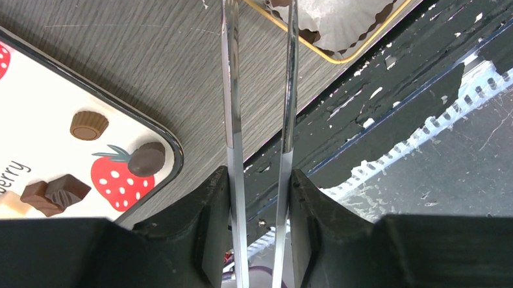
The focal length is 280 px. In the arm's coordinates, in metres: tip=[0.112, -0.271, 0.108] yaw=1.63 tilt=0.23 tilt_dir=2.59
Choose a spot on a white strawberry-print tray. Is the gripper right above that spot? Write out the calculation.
White strawberry-print tray: at (37, 93)
Where the gripper would land: (242, 84)
Offset right in the image ≈ -0.149 m
Offset up in the image ≈ 0.005 m (measured in the arm's xy plane; from this camera angle, the point appears below the landing spot)
Image right, in the arm's axes = (cos(yaw), sin(yaw)) = (cos(1.63), sin(1.63)) = (-0.059, 0.998)
Image up, in the arm's axes = (-sin(yaw), cos(yaw)) = (-0.998, -0.059)
Move = offset right × image right + offset up × image up = -0.149 × (-0.059, 0.998) + 0.005 × (-0.998, -0.059) = (0.004, -0.149) m
New position = tip + move = (0.112, -0.271) + (0.004, -0.149) = (0.116, -0.420) m
Length of the move = √(0.004² + (-0.149)²) = 0.149 m
Lined up (within 0.02 m)? 0.149 ≥ 0.02, so no
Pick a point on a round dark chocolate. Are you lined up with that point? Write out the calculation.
Round dark chocolate: at (146, 161)
Where the gripper would land: (242, 84)
Offset right in the image ≈ -0.086 m
Offset up in the image ≈ -0.059 m
Image right, in the arm's axes = (cos(yaw), sin(yaw)) = (cos(1.63), sin(1.63)) = (-0.059, 0.998)
Image up, in the arm's axes = (-sin(yaw), cos(yaw)) = (-0.998, -0.059)
Move = offset right × image right + offset up × image up = -0.086 × (-0.059, 0.998) + (-0.059) × (-0.998, -0.059) = (0.064, -0.082) m
New position = tip + move = (0.112, -0.271) + (0.064, -0.082) = (0.176, -0.353) m
Length of the move = √(0.064² + (-0.082)²) = 0.104 m
Lined up (within 0.02 m)? 0.104 ≥ 0.02, so no
